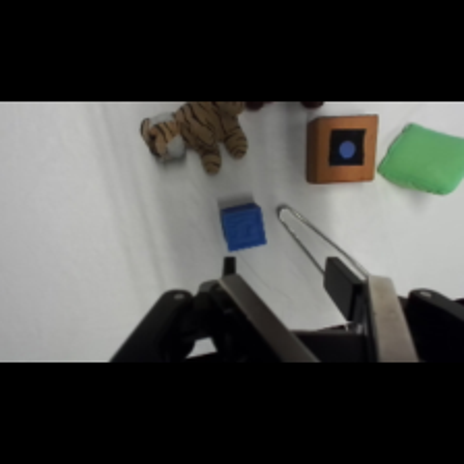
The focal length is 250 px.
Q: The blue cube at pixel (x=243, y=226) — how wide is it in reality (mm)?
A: About 56 mm
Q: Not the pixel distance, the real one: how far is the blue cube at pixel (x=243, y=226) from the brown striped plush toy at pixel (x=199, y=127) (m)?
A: About 0.141 m
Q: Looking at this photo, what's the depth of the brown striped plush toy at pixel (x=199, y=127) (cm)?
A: About 30.9 cm
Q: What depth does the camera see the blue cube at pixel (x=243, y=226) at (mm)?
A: About 354 mm
